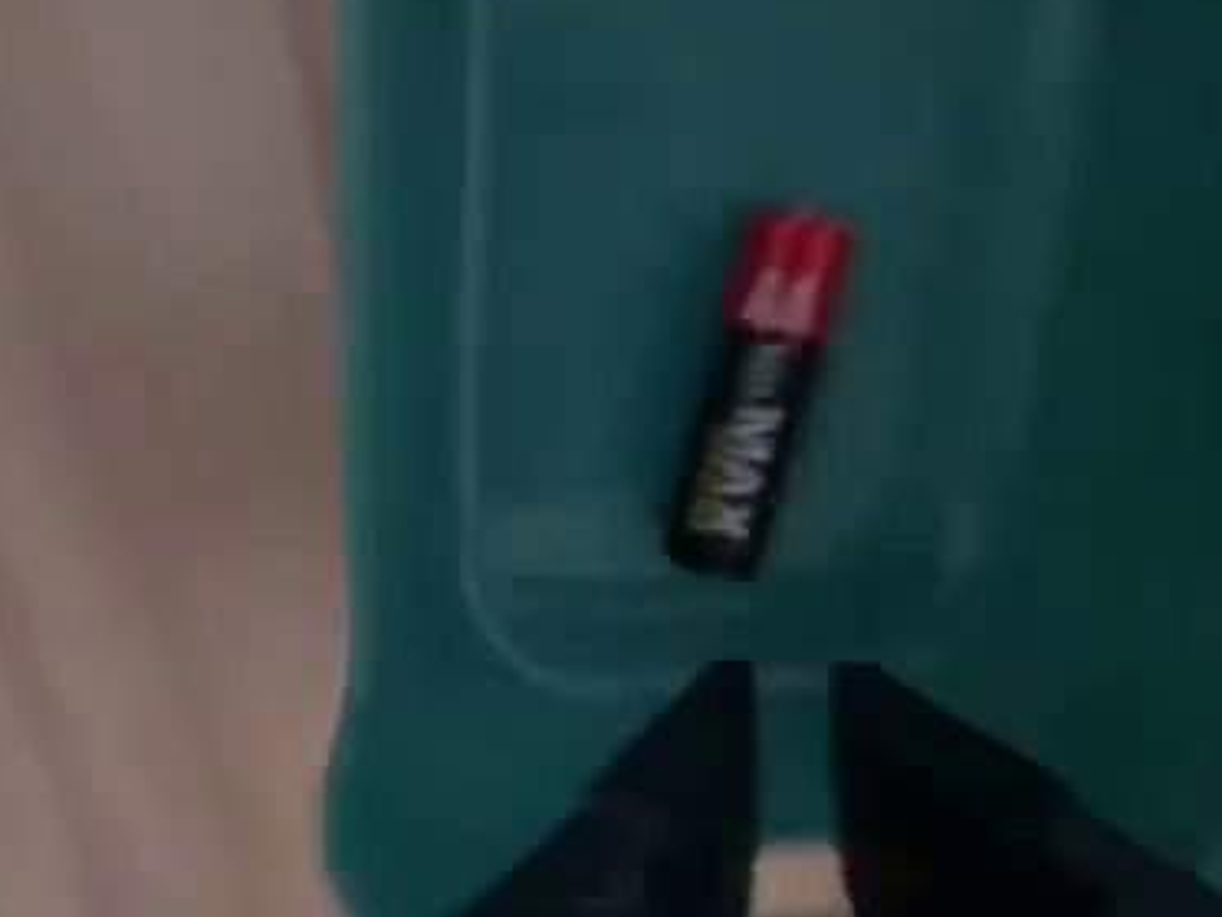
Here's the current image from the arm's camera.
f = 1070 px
[request] will need to grip the battery, how wide is it
[reply] ~1.4 cm
[request] Checking: how far is the battery from my camera right now?
[reply] ~13.8 cm
[request] How long is it, the battery?
[reply] ~5.0 cm
[request] How far from the battery at column 796, row 248 is the teal bin at column 1141, row 126?
[reply] ~4.6 cm
